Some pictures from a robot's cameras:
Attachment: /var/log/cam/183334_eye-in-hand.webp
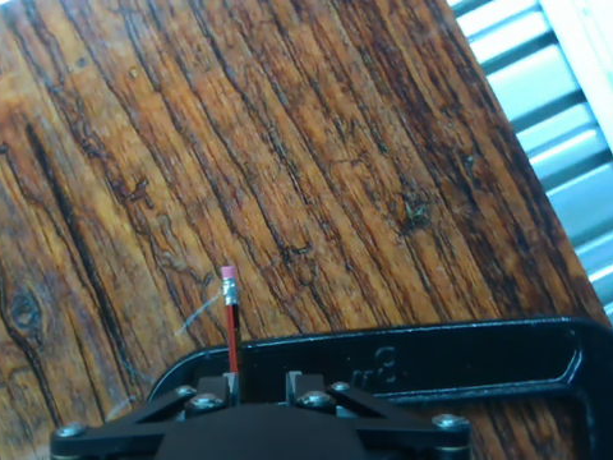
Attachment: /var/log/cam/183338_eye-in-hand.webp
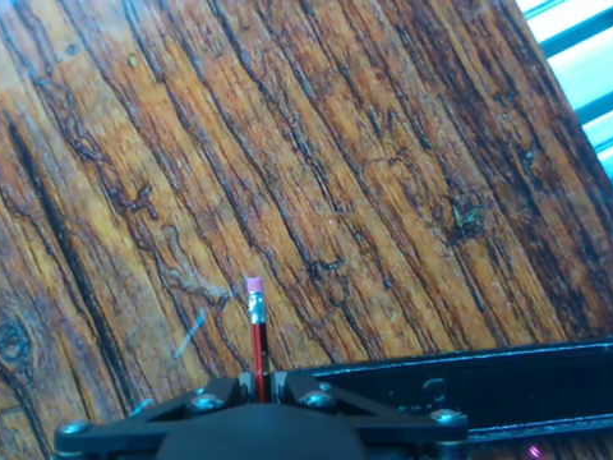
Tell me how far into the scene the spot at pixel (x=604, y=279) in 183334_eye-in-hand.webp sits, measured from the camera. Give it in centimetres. 36.0 cm
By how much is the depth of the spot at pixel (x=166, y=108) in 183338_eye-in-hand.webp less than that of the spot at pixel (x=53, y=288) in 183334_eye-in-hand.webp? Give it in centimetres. 4.7 cm
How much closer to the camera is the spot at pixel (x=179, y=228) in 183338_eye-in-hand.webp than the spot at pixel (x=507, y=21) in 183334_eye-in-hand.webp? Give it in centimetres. 6.0 cm
